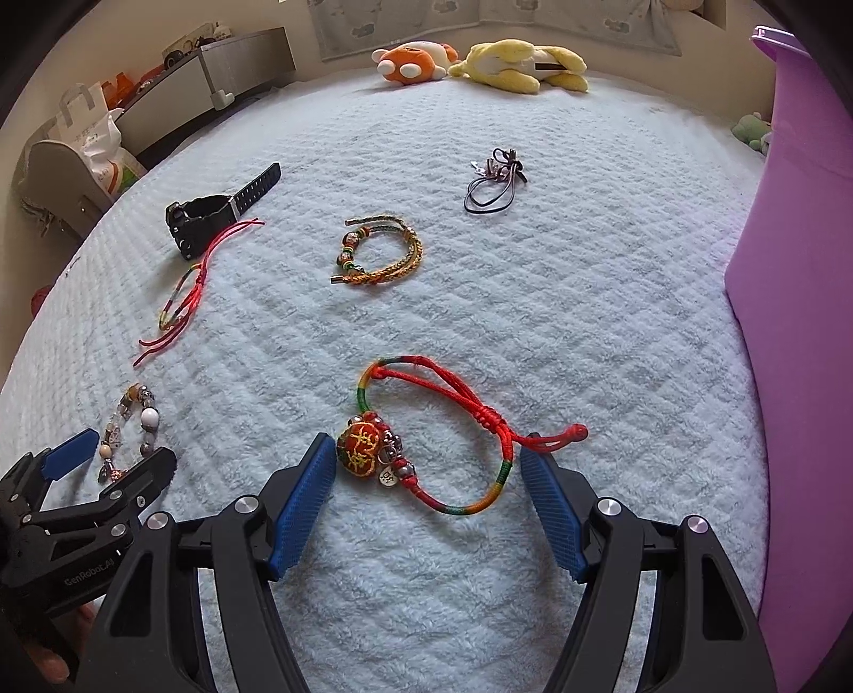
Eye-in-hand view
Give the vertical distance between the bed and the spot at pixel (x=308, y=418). 0.000 m.
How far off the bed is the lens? 0.116 m.
